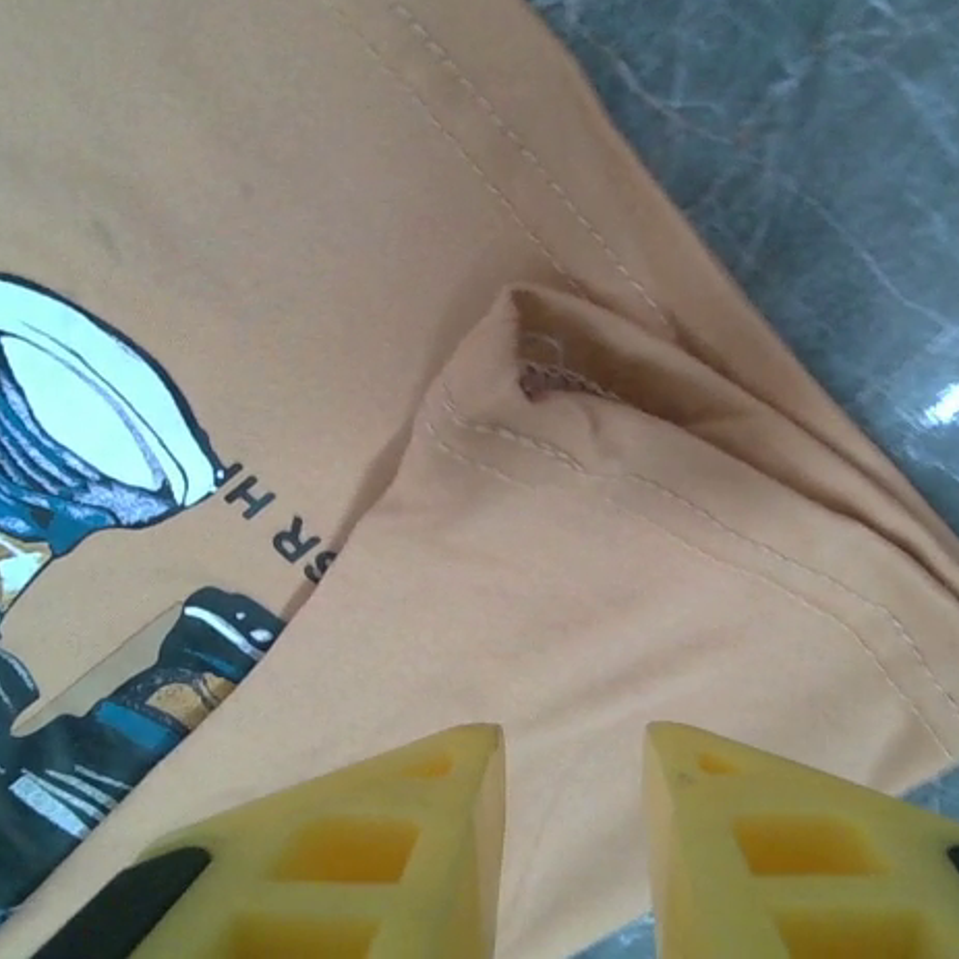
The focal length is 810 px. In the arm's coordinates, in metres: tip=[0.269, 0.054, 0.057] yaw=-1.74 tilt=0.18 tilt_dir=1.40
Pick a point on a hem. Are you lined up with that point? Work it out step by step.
Hem: pixel (730, 504)
Where the gripper would land: (618, 573)
Gap right in the image ≈ 0.016 m
Gap up in the image ≈ 0.014 m
Image right, in the arm's axes = (cos(yaw), sin(yaw)) = (cos(-1.74), sin(-1.74)) = (-0.168, -0.986)
Image up, in the arm's axes = (-sin(yaw), cos(yaw)) = (0.986, -0.168)
Move = gap right · image right + gap up · image up = 0.016 · (-0.168, -0.986) + 0.014 · (0.986, -0.168) = (0.011, -0.018) m
New position = tip + move = (0.269, 0.054) + (0.011, -0.018) = (0.280, 0.036) m
Length of the move = √(0.011² + (-0.018)²) = 0.021 m
Lined up (within 0.02 m)? 0.021 ≥ 0.02, so no
